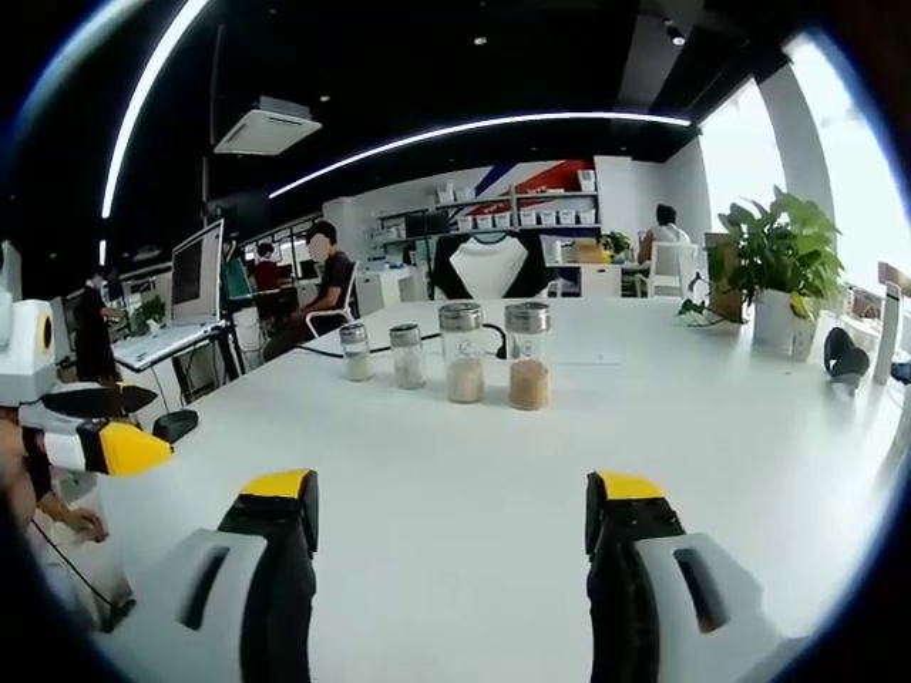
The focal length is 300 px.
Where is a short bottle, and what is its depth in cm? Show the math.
Position in the image: (406, 345)
Edges: (403, 324), (414, 387)
Apparent span = sqrt((414 - 403)**2 + (387 - 324)**2) = 64 px
Actual span ~ 9.6 cm
Distance from the camera = focal length * actual span / apparent span = 300 * 9.6 / 64 = 45.0 cm
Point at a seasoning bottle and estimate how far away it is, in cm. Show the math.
Position in the image: (460, 319)
Edges: (445, 353), (483, 351)
Apparent span = sqrt((483 - 445)**2 + (353 - 351)**2) = 38 px
Actual span ~ 4.9 cm
Distance from the camera = focal length * actual span / apparent span = 300 * 4.9 / 38 = 38.7 cm
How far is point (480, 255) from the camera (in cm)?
122.9
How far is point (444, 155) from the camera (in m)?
4.806
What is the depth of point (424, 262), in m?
4.418
